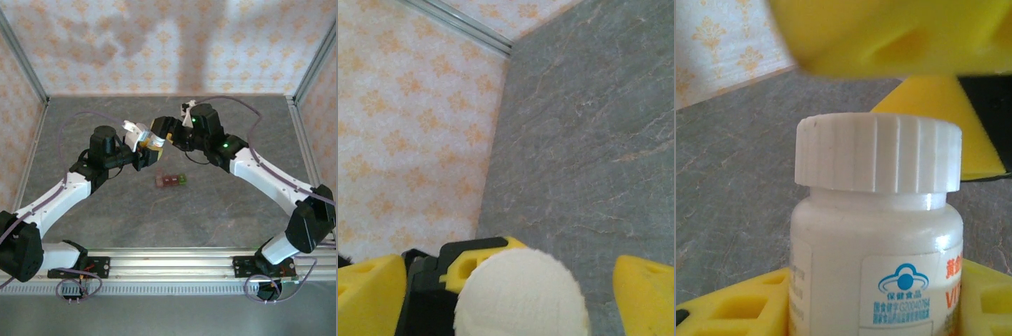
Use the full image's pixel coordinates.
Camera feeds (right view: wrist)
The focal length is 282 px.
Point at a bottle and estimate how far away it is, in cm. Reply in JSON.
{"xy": [873, 270], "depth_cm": 5.5}
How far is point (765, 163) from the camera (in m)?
0.42
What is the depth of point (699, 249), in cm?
31.5
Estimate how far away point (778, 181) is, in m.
0.40
